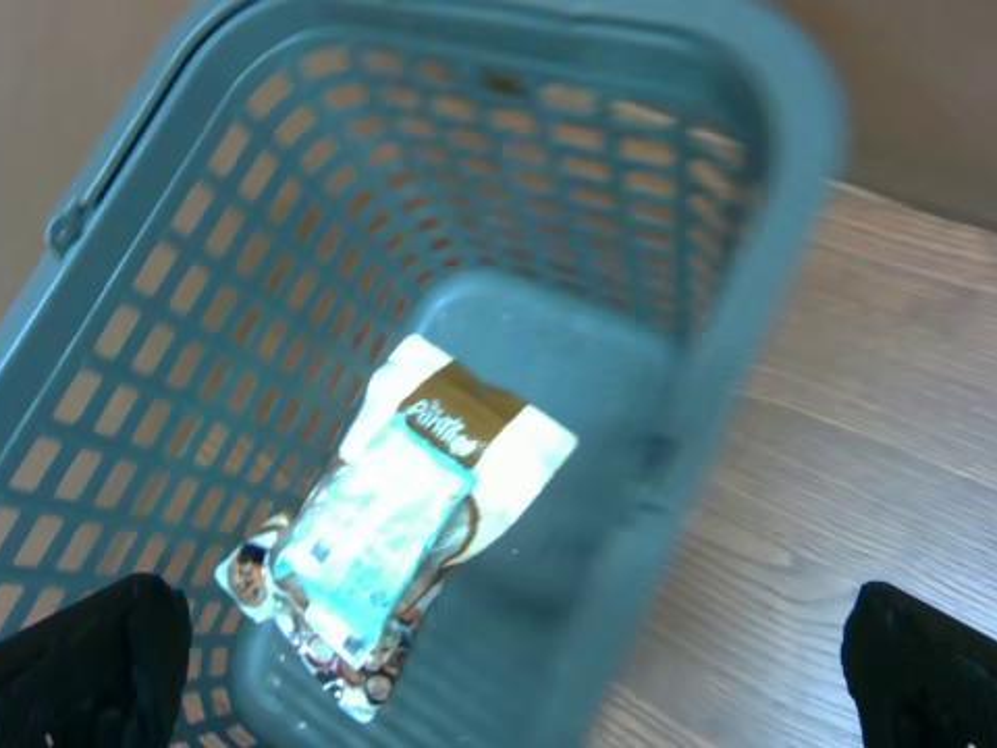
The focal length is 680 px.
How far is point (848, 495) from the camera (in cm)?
42.2
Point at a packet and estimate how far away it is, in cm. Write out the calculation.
Location: (453, 449)
Edges: (293, 647), (487, 385)
Apparent span = sqrt((487 - 293)**2 + (647 - 385)**2) = 326 px
Physical span ~ 21.4 cm
Depth = focal length * physical span / apparent span = 680 * 21.4 / 326 = 44.6 cm
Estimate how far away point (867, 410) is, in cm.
43.5
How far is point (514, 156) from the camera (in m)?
0.355
